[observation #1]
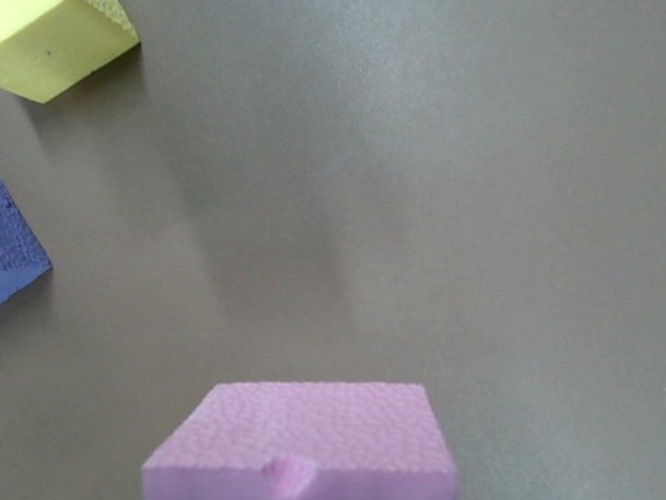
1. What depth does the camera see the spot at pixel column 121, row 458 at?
30.6 cm.
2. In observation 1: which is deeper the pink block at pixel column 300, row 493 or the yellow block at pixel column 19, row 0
The yellow block.
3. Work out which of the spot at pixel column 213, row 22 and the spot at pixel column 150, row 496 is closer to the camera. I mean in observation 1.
The spot at pixel column 150, row 496.
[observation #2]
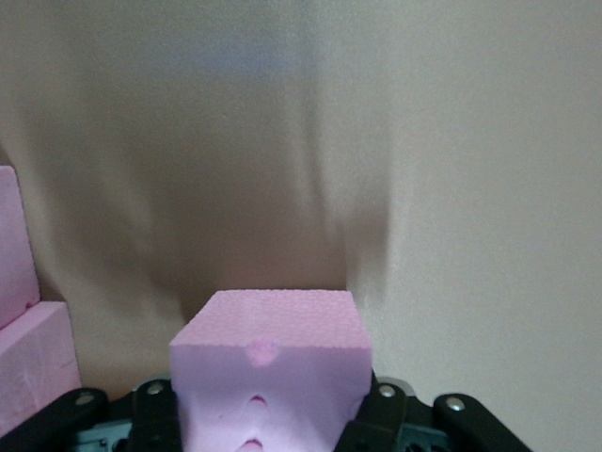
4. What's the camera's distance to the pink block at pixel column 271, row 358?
10.4 cm.
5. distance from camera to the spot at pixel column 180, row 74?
13.7 cm.
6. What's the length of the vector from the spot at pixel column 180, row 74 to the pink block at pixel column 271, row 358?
10.8 cm.
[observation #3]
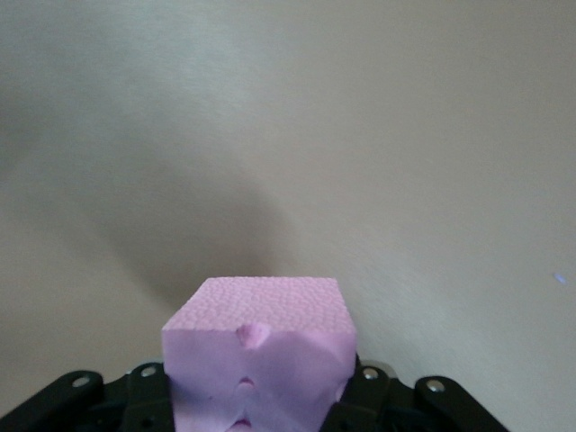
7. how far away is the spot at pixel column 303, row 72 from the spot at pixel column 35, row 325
23.1 cm.
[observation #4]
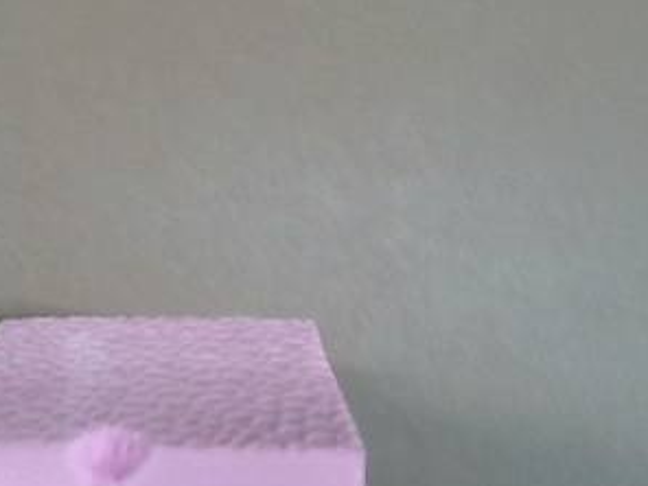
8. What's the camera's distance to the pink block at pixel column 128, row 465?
10.5 cm.
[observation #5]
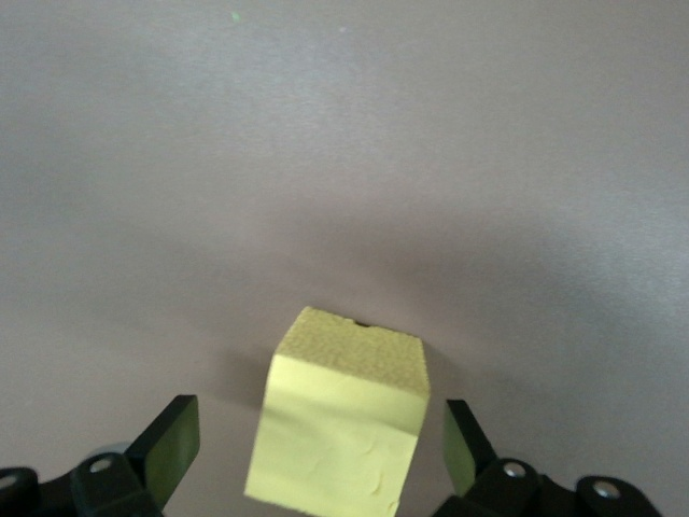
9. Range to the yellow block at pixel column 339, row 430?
15.0 cm.
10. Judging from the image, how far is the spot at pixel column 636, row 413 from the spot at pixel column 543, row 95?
15.7 cm.
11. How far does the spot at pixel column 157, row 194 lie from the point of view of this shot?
19.9 cm.
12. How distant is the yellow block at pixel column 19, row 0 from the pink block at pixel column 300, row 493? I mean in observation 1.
23.7 cm.
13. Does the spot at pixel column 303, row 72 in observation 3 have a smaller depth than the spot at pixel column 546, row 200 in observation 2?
No.
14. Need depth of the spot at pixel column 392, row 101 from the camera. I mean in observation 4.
24.2 cm.
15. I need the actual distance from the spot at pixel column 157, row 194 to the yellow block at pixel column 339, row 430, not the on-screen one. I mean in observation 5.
13.7 cm.
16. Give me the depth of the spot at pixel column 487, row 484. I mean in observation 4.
24.9 cm.
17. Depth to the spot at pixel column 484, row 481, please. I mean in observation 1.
28.2 cm.
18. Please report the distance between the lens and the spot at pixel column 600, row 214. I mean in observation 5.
18.4 cm.
